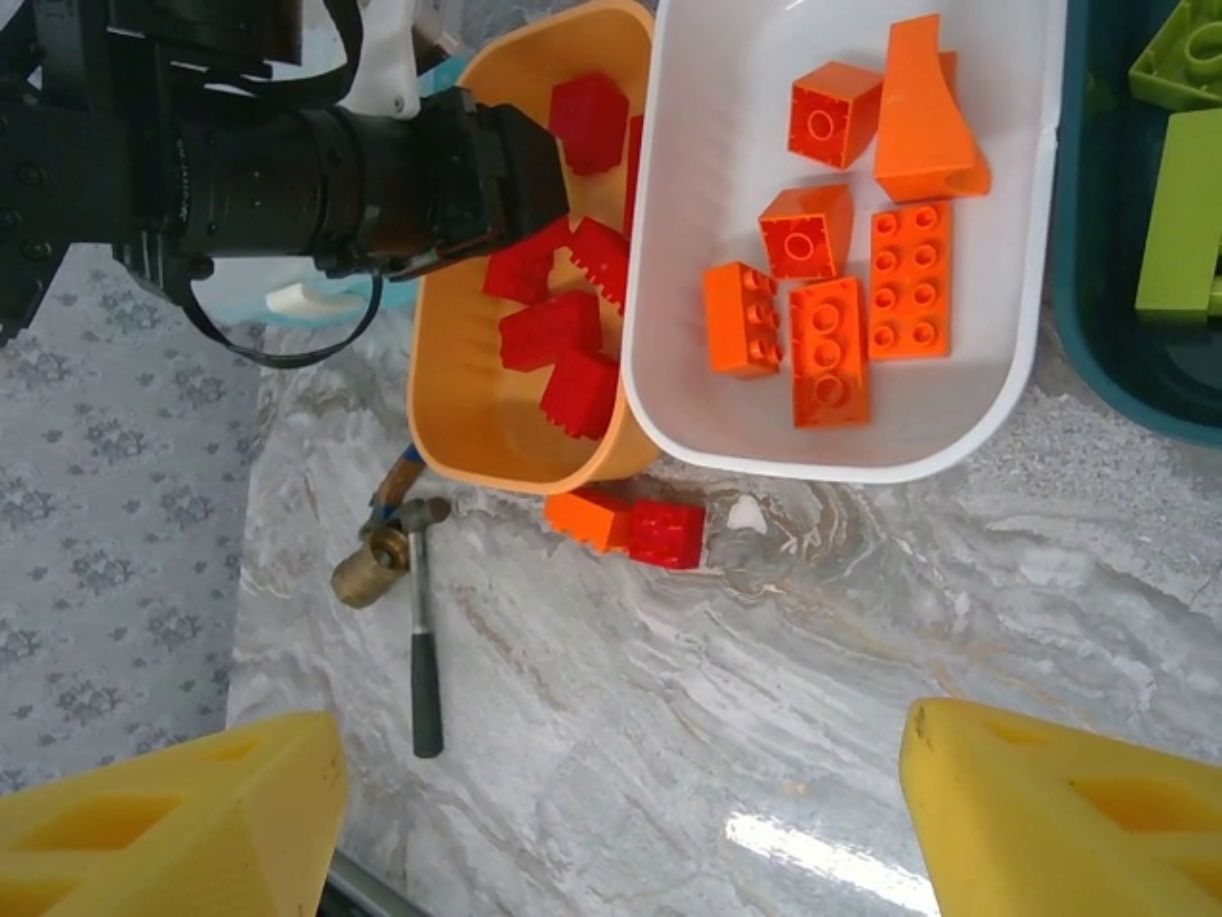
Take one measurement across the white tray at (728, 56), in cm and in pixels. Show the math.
Actual span ≈ 16.3 cm
Edge pixels: (636, 217), (1046, 248)
Span in the image = √((1046 - 636)² + (248 - 217)²) = 411 px
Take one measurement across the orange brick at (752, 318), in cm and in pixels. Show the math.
Actual span ≈ 3.4 cm
Edge pixels: (706, 322), (779, 317)
Span in the image = √((779 - 706)² + (322 - 317)²) = 73 px
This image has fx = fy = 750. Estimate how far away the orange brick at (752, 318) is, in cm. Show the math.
Distance from the camera = focal length × actual span / span in the image = 750 × 3.4 / 73 = 34.9 cm
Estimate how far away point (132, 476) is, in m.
0.654
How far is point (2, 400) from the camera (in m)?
0.581
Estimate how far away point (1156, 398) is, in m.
0.253
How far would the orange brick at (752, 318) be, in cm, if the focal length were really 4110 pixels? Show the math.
Distance from the camera = focal length × actual span / span in the image = 4110 × 3.4 / 73 = 191.4 cm
